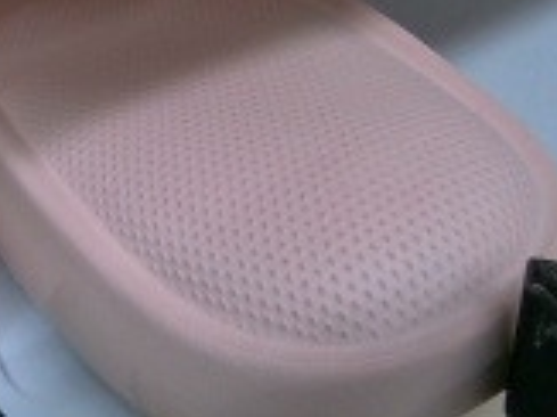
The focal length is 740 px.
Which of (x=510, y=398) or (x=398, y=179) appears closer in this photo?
(x=510, y=398)

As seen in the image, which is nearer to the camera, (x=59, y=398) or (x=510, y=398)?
(x=510, y=398)

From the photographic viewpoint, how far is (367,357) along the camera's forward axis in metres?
0.104

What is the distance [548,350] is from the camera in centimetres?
9.0

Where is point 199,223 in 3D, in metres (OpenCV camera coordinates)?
(-0.013, 0.003, 0.118)

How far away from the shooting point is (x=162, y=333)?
0.108m

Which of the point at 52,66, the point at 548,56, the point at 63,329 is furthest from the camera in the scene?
the point at 548,56

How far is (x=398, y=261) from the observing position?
0.102m

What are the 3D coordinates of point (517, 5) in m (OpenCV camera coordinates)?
(0.065, -0.055, 0.217)

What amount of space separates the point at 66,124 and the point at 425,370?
77mm

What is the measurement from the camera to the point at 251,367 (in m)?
0.104

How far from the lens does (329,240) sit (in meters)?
0.116

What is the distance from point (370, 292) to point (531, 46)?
0.122m

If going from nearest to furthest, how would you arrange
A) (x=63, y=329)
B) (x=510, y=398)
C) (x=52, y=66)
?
(x=510, y=398), (x=63, y=329), (x=52, y=66)

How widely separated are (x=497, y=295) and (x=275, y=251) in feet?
0.108

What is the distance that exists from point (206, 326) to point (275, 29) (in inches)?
2.84

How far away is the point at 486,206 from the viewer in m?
0.106

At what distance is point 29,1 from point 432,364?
12.1 cm

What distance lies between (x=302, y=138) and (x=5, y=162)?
0.052 m

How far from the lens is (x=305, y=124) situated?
0.438ft

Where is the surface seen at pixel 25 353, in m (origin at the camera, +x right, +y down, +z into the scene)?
(-0.046, 0.027, 0.130)

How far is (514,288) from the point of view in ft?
0.329

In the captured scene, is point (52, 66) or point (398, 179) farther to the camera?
point (52, 66)
